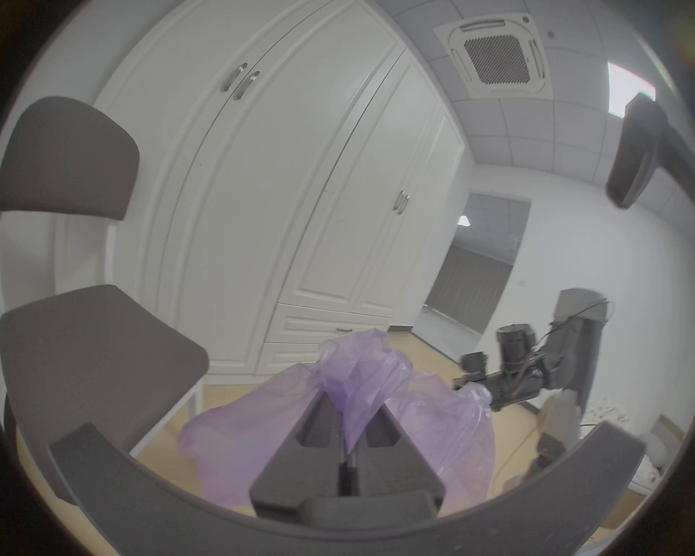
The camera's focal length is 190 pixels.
> What distance is the point at [388, 133] from the camera at? Report lengths in centimetres.
Estimated at 66.5 cm.
> I want to know how far the point at [504, 175] is from the camera. Report lengths in centimetres.
Roughly 200.2 cm.
> camera to the point at [459, 167] distance pls
Report lengths in centimetres.
The depth is 206.9 cm.
> Depth to the point at [370, 106], please. Report lengths in centimetres.
56.7 cm.
> Please give distance of the point at [362, 238] from the point at [249, 172]. Report lengths in centimetres.
Estimated: 50.4 cm.
> Find the distance between the point at [377, 144] and the point at [459, 167]. Report lengths in centimetres.
Best guess: 220.4 cm.
> What's the distance to the point at [362, 238] from the camera position? Report lengths in centimetres.
Its depth is about 80.3 cm.
> depth from camera for the point at [249, 172]
Report lengths in centimetres.
Approximately 45.6 cm.
